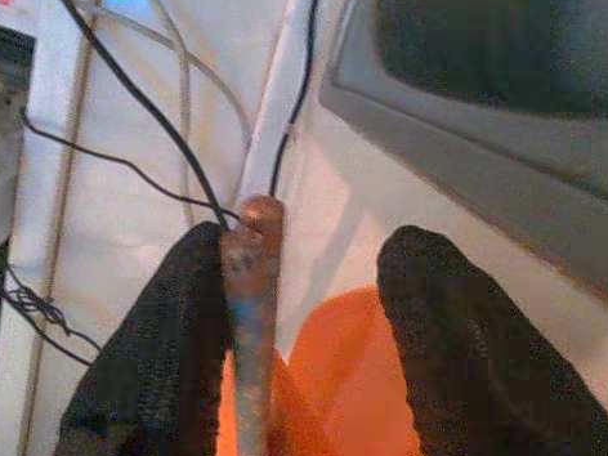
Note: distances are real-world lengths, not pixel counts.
What is the distance between point (184, 300) and point (209, 281), measured point to point? Answer: Roughly 1.0 centimetres.
I want to know how far point (381, 80) is from the camera. Answer: Roughly 31.3 centimetres.
For this image, determine the depth of point (459, 358). Answer: Roughly 7.1 centimetres.
